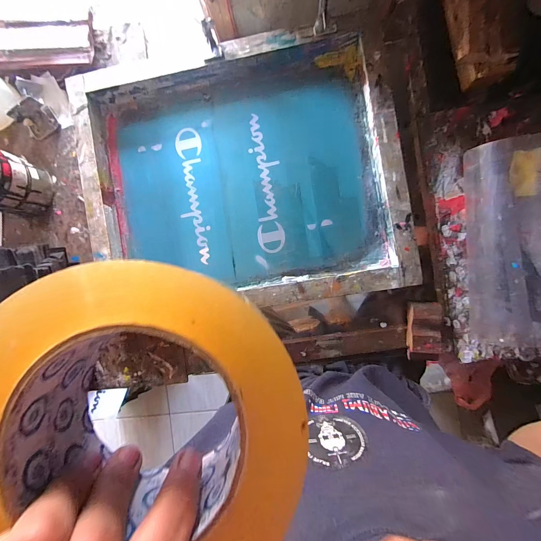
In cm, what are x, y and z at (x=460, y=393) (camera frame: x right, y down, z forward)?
(55.2, 35.8, 78.6)

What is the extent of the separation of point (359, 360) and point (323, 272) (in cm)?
17.7

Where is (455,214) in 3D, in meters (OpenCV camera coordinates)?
(0.330, -0.099, 0.483)

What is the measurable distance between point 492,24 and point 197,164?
519 millimetres

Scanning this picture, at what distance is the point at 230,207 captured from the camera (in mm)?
521

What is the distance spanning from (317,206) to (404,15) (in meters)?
0.366

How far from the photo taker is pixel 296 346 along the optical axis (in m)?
0.524

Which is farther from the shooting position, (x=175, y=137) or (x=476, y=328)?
(x=175, y=137)

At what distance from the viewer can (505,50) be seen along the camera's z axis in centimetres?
41.6

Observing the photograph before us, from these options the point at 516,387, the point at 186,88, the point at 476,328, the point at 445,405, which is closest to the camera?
the point at 476,328

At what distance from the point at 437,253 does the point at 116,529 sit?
0.552 metres

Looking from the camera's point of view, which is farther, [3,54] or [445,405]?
[445,405]

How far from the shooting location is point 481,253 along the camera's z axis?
458 millimetres

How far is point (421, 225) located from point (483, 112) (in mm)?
216

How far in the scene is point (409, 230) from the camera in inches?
17.86

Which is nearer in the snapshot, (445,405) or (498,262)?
(498,262)

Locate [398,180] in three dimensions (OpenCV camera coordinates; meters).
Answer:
(0.214, -0.151, 0.455)

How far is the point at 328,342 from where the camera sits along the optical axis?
51.4 cm

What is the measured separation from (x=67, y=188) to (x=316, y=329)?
0.610 m

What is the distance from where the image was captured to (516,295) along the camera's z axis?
466 mm

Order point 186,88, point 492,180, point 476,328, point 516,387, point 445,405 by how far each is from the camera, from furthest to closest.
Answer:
point 445,405, point 516,387, point 186,88, point 476,328, point 492,180

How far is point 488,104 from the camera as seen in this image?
0.476 m

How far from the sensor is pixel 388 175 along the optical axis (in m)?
0.458
